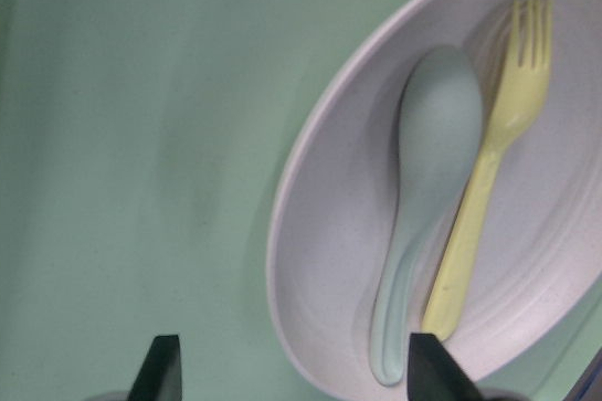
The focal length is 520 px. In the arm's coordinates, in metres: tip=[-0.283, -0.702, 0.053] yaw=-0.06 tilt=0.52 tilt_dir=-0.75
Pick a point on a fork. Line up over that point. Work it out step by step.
Fork: at (525, 78)
Spot straight below the gripper: (231, 263)
Offset right in the image ≈ 0.114 m
Offset up in the image ≈ 0.063 m
Image right, in the arm's axes = (cos(yaw), sin(yaw)) = (cos(-0.06), sin(-0.06)) = (0.998, -0.060)
Image up, in the arm's axes = (-sin(yaw), cos(yaw)) = (0.060, 0.998)
Move = offset right × image right + offset up × image up = 0.114 × (0.998, -0.060) + 0.063 × (0.060, 0.998) = (0.118, 0.056) m
New position = tip + move = (-0.283, -0.702) + (0.118, 0.056) = (-0.165, -0.646) m
Length of the move = √(0.118² + 0.056²) = 0.131 m
Lined up to begin with (within 0.02 m)? 0.131 ≥ 0.02, so no
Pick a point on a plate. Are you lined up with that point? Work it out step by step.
Plate: at (539, 260)
Spot straight below the gripper: (231, 263)
Offset right in the image ≈ 0.166 m
Offset up in the image ≈ -0.038 m
Image right, in the arm's axes = (cos(yaw), sin(yaw)) = (cos(-0.06), sin(-0.06)) = (0.998, -0.060)
Image up, in the arm's axes = (-sin(yaw), cos(yaw)) = (0.060, 0.998)
Move = offset right × image right + offset up × image up = 0.166 × (0.998, -0.060) + (-0.038) × (0.060, 0.998) = (0.163, -0.048) m
New position = tip + move = (-0.283, -0.702) + (0.163, -0.048) = (-0.120, -0.750) m
Length of the move = √(0.163² + (-0.048)²) = 0.170 m
Lined up (within 0.02 m)? 0.170 ≥ 0.02, so no
